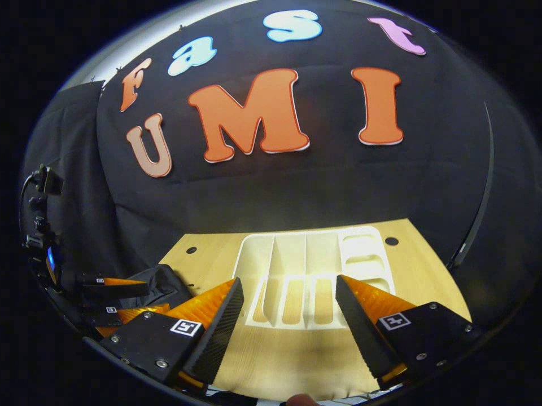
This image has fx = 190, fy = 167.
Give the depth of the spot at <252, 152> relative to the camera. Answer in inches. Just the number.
21.0

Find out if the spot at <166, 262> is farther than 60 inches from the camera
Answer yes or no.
no

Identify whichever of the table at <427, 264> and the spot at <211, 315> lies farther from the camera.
table at <427, 264>

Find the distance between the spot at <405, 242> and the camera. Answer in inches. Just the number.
20.7

